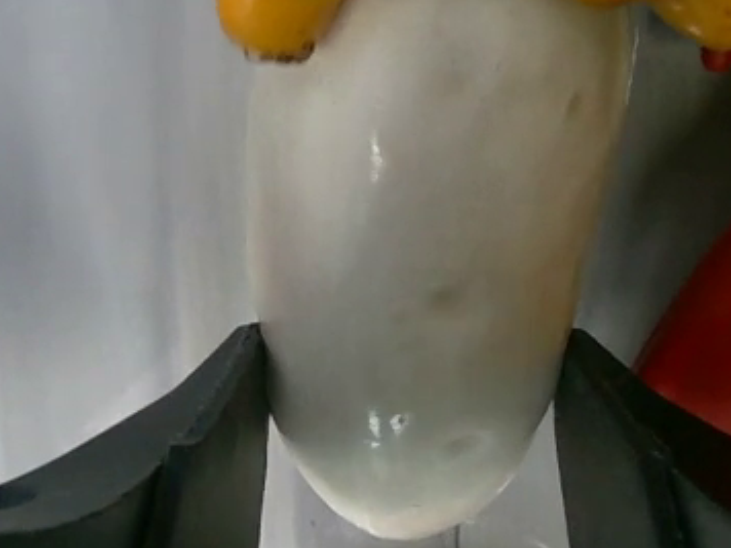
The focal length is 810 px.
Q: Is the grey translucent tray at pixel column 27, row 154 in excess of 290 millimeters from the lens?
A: no
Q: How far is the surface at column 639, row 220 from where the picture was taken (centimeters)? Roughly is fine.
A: Roughly 15 centimeters from the viewpoint.
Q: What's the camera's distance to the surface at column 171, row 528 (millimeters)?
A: 86 millimeters.
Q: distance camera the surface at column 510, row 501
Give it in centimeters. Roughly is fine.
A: Close to 18 centimeters.
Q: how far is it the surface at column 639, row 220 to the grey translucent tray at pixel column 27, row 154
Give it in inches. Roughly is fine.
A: It's about 6 inches.
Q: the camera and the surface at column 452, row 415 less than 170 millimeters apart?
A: yes
